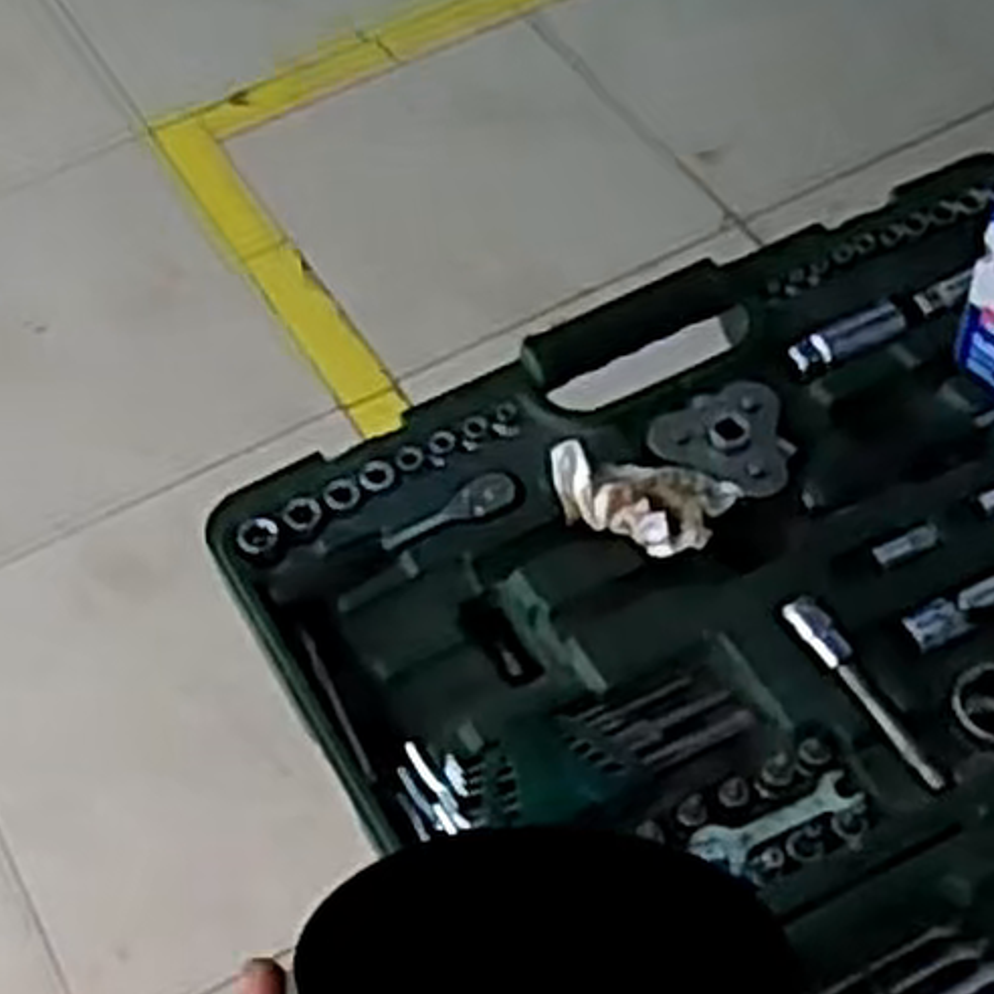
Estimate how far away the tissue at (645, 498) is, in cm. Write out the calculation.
Endpoints: (550, 448), (742, 497)
True size ≈ 10.3 cm
Size in pixels = √((742 − 550)² + (497 − 448)²) = 198 px
Focal length ≈ 1550 px
Depth = focal length × true size ÷ size in pixels = 1550 × 10.3 ÷ 198 = 80.6 cm
